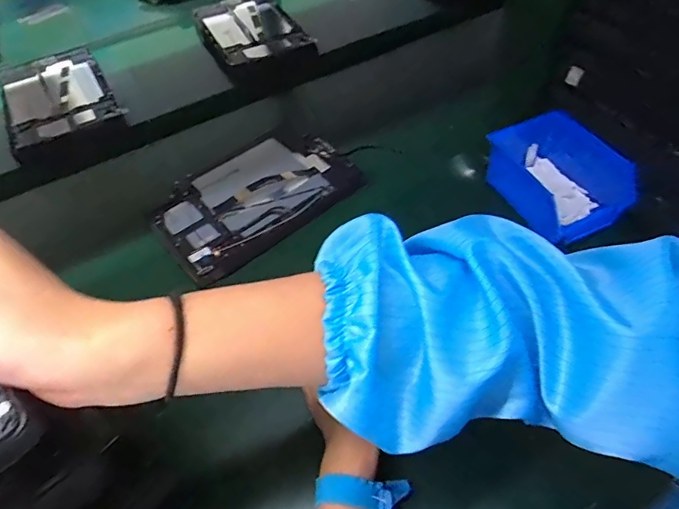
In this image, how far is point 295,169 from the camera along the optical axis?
60.7cm

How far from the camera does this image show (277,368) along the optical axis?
231 millimetres

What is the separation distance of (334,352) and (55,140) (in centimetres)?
66.3

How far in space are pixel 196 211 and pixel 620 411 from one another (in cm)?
48.3

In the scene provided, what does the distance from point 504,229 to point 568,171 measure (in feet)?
1.221

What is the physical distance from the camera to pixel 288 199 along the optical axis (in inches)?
22.58

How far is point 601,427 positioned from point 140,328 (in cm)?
21.3

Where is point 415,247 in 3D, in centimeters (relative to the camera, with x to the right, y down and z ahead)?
(4.4, -0.4, 27.1)

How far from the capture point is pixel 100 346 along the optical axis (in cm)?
18.3

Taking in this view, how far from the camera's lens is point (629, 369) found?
20.4 centimetres

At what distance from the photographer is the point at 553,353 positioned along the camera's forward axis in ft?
0.757

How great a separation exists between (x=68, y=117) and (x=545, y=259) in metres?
0.725

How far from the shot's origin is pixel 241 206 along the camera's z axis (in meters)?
0.572

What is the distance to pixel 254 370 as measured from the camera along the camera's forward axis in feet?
0.738

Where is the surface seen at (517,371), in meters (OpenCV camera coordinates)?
(0.091, 0.060, 0.236)

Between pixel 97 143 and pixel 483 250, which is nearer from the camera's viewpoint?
pixel 483 250

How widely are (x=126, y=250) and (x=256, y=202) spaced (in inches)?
6.42

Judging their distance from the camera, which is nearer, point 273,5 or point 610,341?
point 610,341

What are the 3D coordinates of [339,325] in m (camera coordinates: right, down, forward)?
(0.000, 0.034, 0.222)

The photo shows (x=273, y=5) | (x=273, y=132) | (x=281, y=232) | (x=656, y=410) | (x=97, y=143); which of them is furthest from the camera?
(x=273, y=5)

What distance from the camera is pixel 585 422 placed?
22.1 cm

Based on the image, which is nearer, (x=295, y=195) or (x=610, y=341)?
(x=610, y=341)

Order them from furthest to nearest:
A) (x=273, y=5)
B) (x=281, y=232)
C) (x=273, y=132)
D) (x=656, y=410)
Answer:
(x=273, y=5), (x=273, y=132), (x=281, y=232), (x=656, y=410)
